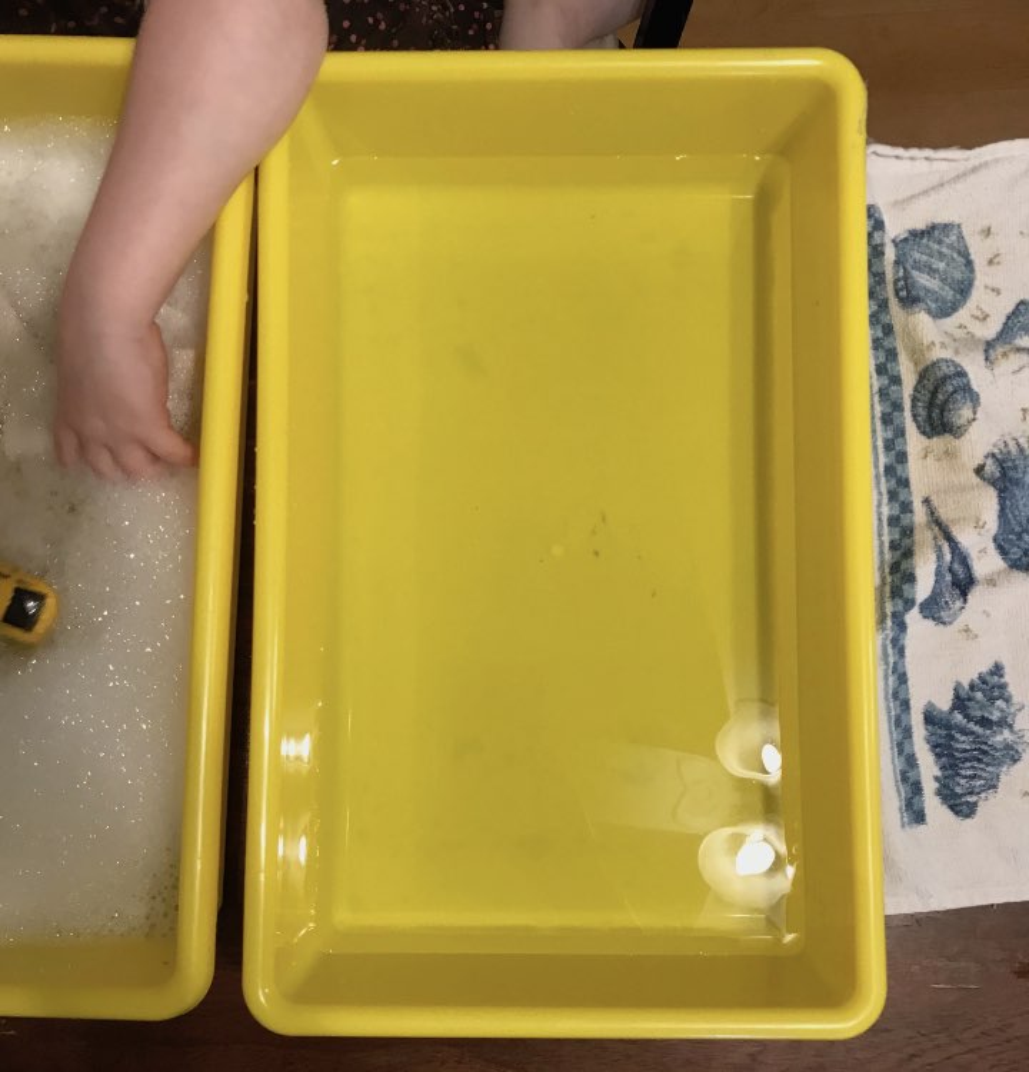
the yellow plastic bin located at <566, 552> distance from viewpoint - 0.715 meters
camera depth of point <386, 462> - 0.721 meters
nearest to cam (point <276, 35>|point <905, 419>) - point <276, 35>
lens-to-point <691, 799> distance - 0.703 meters
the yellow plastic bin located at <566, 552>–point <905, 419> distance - 0.196 meters
